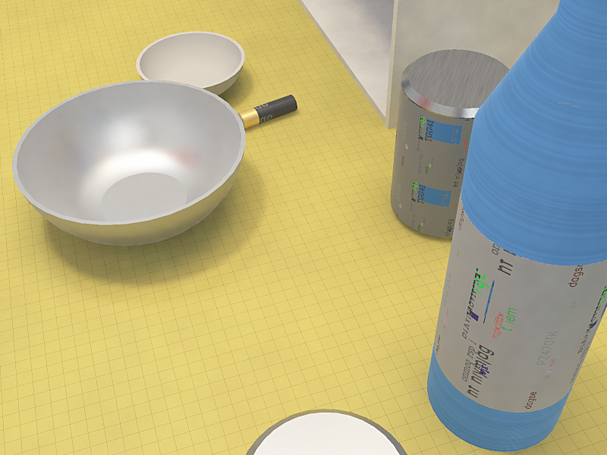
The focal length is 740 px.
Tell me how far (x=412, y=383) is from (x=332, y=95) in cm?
29.6

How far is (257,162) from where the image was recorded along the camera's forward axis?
1.899ft

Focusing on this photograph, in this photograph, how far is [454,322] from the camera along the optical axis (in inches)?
14.11

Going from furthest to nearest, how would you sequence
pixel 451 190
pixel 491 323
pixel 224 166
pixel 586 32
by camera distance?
pixel 224 166 → pixel 451 190 → pixel 491 323 → pixel 586 32

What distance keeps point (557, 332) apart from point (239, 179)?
0.30 m

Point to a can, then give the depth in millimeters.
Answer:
[437,135], 453 millimeters

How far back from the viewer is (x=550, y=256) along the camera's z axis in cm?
29.3

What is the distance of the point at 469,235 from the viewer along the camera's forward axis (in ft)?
1.05

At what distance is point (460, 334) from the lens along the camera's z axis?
1.173ft

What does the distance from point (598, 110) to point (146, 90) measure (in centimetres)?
38.4

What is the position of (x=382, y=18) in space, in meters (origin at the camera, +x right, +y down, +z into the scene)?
(0.077, -0.204, 0.722)

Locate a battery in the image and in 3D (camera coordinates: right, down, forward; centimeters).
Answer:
(268, 111), at (-2.9, -9.6, 60.7)

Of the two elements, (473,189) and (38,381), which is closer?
(473,189)

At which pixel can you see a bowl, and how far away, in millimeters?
[130,161], 571 millimeters

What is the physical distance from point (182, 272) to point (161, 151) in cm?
12.1

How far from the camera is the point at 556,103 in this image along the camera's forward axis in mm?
263

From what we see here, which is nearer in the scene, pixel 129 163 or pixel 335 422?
pixel 335 422

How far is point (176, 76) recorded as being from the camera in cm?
65.9

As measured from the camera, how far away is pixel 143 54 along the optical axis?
2.104ft

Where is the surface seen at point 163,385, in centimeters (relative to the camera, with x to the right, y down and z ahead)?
(-8.2, 9.3, 43.5)
